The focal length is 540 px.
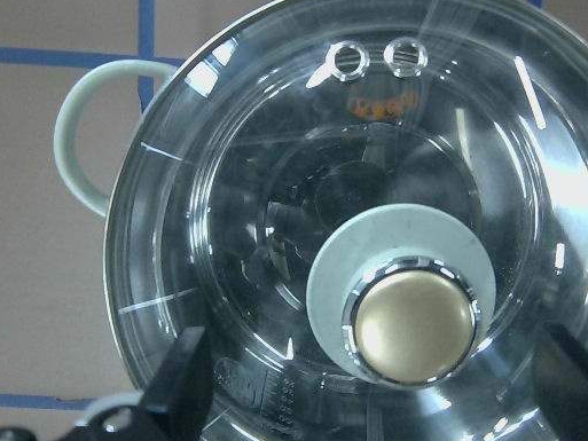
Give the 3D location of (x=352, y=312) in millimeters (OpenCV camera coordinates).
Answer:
(19, 30, 173)

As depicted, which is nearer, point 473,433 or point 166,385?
point 166,385

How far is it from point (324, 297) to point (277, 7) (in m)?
0.119

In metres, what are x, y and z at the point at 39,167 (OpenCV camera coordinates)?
(-0.168, -0.035, 0.367)

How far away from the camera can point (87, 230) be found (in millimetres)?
374

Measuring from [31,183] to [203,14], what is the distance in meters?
0.160

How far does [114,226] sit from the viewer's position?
23.6cm

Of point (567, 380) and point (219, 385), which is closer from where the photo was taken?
point (567, 380)

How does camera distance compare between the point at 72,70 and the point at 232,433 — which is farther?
the point at 72,70

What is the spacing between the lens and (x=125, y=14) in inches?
13.58

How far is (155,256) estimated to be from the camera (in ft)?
0.831

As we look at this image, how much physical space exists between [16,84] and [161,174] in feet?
0.581

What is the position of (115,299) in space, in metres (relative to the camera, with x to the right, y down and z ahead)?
(-0.078, 0.034, 0.241)

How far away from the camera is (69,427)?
404mm

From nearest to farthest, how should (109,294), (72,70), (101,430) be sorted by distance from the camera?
(101,430) < (109,294) < (72,70)

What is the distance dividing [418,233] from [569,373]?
0.078m

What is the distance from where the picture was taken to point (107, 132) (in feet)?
1.180

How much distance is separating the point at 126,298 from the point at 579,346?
0.607 feet

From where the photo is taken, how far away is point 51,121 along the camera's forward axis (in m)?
0.360

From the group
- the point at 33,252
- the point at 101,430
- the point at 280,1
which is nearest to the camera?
the point at 101,430

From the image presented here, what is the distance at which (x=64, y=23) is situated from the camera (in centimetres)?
34.8

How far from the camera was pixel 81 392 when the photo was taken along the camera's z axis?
397mm

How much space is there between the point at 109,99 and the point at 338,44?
0.194 meters
